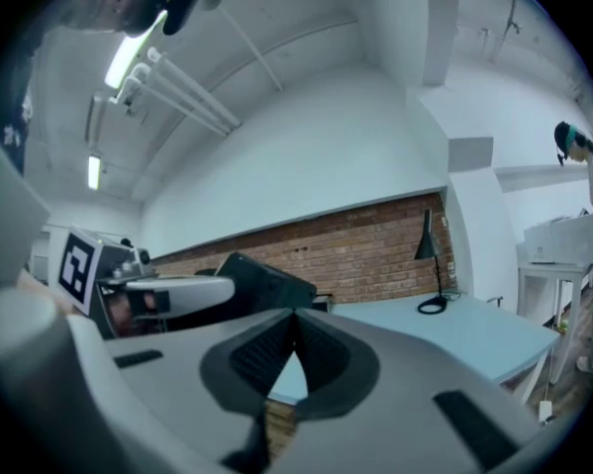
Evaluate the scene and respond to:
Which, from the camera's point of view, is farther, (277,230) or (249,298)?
(277,230)

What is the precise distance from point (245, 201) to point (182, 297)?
1.256 m

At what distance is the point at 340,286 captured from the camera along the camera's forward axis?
0.991 meters

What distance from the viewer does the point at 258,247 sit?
1301mm

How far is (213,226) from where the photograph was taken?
1.404 metres

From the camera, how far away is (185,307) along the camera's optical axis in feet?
0.345

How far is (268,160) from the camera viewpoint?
119.6cm

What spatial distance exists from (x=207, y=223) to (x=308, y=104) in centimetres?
155.8

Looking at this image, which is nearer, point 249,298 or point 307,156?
point 249,298

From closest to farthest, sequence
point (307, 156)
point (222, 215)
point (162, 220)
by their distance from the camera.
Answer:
point (307, 156), point (222, 215), point (162, 220)

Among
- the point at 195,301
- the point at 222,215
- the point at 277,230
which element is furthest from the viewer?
the point at 222,215

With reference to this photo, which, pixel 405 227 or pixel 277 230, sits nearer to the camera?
pixel 405 227

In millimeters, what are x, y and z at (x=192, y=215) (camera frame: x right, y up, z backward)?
(-1283, 269, -1612)

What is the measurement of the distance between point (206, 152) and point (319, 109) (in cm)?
155.0

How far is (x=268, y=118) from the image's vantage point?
4.183ft

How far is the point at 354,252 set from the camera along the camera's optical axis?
3.203 feet

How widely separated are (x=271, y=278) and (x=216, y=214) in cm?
150.5

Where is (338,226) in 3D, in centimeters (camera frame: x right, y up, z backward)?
(29.9, 7.8, -104.1)

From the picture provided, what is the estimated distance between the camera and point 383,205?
924 mm

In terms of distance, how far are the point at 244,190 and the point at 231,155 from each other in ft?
1.778

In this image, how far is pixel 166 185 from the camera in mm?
2196

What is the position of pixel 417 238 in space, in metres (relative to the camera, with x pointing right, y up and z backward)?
(0.792, -0.013, -0.815)

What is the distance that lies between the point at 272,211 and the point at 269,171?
357mm
